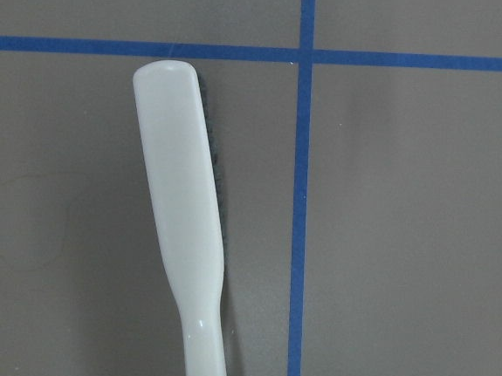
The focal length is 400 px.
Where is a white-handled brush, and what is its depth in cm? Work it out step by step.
Pixel: (183, 198)
Edge pixels: (156, 230), (219, 220)
Span in pixels = √((219 - 156)² + (230 - 220)²) = 64 px
Physical span ≈ 4.3 cm
Depth = focal length × physical span / span in pixels = 400 × 4.3 / 64 = 26.9 cm
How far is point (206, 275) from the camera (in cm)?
28.0
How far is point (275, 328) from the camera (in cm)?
31.0
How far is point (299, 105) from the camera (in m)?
0.297
